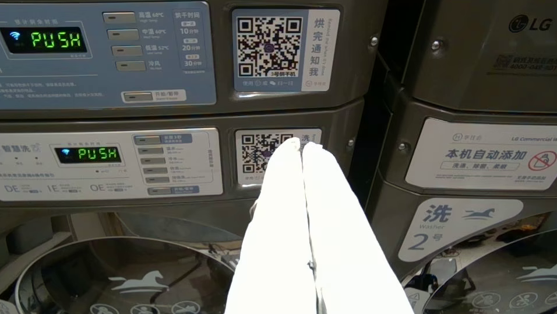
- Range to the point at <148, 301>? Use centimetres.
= 66.8
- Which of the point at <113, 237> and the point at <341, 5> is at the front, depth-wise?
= point at <341, 5>
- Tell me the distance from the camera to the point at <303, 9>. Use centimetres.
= 35.6
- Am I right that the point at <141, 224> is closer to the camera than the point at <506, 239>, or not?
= yes
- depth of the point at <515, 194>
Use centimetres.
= 52.6
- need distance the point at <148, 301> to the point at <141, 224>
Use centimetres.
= 22.2
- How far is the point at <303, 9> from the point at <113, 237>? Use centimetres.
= 40.4
